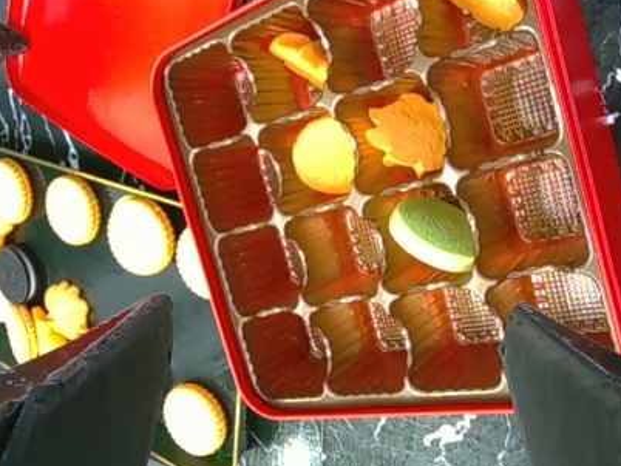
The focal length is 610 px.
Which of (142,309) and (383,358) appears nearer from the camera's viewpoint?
(142,309)

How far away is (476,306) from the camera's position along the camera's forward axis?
273mm

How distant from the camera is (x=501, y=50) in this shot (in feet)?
0.743

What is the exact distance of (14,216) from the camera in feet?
1.511

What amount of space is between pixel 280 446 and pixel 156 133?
0.683ft

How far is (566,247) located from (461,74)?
81 mm

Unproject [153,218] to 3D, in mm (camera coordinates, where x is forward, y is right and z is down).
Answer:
(361, -92, -9)

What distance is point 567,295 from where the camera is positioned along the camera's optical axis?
0.250 m

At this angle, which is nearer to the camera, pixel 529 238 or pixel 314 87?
pixel 529 238

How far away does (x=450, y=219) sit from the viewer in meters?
0.248

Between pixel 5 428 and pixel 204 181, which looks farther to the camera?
pixel 204 181

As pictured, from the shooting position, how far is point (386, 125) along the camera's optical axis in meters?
0.252

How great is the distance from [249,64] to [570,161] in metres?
0.149

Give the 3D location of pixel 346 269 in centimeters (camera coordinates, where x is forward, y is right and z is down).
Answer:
(29.9, 1.8, 1.8)

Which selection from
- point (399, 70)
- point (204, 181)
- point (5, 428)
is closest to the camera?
point (5, 428)

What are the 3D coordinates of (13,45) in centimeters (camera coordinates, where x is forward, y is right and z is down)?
(41.4, -20.0, -12.6)

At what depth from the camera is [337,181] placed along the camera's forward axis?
0.278m

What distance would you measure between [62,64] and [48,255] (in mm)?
144

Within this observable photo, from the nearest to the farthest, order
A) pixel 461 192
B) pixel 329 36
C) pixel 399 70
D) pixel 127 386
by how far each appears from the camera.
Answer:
pixel 127 386 → pixel 461 192 → pixel 329 36 → pixel 399 70

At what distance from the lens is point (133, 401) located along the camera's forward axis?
124 millimetres

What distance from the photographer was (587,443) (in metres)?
0.094

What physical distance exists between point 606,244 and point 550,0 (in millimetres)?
81

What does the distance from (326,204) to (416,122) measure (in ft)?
0.180
